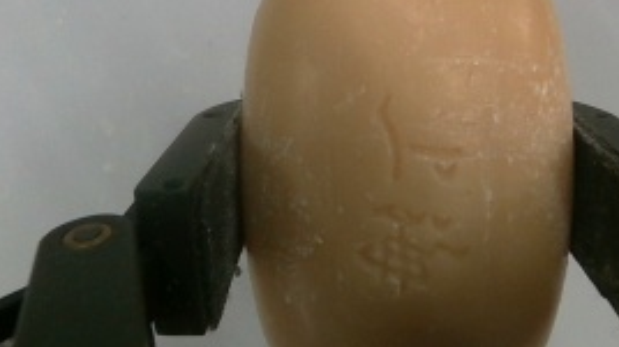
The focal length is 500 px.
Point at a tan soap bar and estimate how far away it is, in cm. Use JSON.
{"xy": [405, 112], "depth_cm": 6.6}
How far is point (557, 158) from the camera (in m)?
0.073
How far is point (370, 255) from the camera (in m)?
0.067
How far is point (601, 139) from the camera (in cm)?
7.7
